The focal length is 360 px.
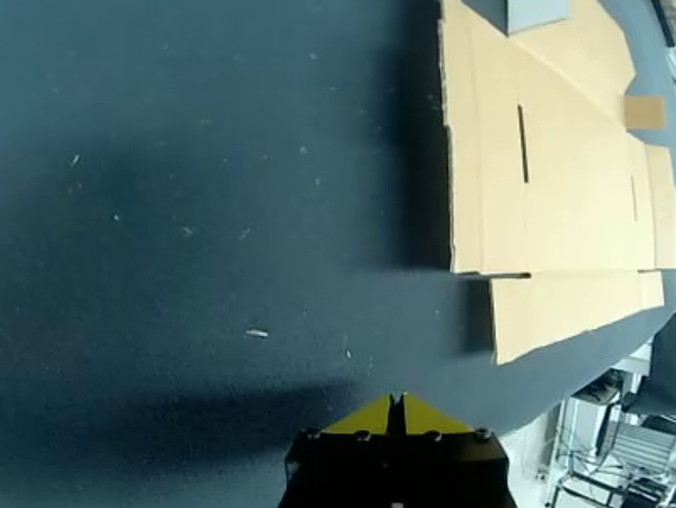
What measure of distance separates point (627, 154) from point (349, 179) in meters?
0.299

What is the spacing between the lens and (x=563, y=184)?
0.181 meters

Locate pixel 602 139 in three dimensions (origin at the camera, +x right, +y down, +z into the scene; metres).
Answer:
(0.205, -0.097, 0.213)

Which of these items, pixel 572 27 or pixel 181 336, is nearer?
pixel 181 336

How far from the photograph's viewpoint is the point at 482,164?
0.147 meters

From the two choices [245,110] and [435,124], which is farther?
[435,124]

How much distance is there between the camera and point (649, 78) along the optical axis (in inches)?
12.63

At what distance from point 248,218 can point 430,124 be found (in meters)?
0.082

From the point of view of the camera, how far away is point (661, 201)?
0.836ft

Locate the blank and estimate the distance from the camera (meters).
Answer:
[557, 161], 0.178 meters

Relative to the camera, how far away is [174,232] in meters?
0.096

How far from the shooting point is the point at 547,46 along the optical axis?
181mm

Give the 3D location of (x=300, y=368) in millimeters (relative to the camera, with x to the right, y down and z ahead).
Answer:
(-13, 37, 112)

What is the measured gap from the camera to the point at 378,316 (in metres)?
0.125

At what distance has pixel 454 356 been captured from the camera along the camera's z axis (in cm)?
14.1

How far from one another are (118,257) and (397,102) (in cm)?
11.1

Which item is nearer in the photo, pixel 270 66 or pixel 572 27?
pixel 270 66

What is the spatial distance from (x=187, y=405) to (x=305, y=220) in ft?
0.229
